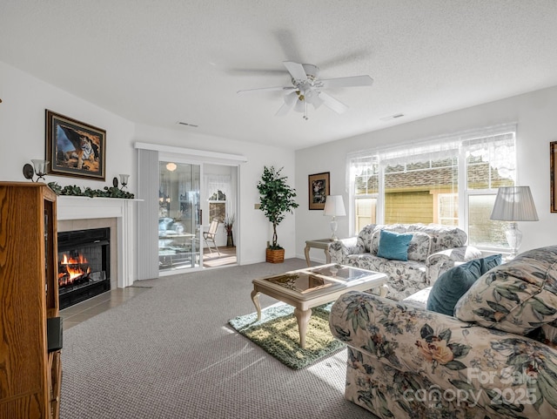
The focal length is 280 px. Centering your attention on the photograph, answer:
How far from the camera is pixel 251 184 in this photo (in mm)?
5734

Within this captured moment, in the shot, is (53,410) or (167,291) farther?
(167,291)

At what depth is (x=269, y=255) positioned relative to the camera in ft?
19.0

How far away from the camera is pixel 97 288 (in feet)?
12.1

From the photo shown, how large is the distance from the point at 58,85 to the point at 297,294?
11.1 ft

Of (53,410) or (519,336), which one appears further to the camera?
(53,410)

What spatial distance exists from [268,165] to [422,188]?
3.06 meters

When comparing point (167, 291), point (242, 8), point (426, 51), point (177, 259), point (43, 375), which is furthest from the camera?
point (177, 259)

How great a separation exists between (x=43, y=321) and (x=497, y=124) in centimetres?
452

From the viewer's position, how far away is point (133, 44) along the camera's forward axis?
7.26ft

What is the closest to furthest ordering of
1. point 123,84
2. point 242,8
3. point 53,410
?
1. point 53,410
2. point 242,8
3. point 123,84

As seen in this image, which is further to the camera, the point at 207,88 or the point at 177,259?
the point at 177,259

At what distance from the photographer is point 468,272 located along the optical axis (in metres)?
1.46

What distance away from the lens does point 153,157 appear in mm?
4484

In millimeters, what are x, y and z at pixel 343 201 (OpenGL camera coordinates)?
(1208, 146, -5137)

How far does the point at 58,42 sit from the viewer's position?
7.18 feet

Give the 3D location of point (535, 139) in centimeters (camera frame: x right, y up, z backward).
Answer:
(291, 79, -312)

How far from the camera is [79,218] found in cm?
335

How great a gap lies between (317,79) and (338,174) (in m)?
3.01

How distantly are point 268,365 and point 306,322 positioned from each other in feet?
1.40

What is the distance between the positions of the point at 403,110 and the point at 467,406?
3.51 m

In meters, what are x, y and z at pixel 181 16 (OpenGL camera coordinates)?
(-0.67, 1.32, -1.89)

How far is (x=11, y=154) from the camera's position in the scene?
2.62m
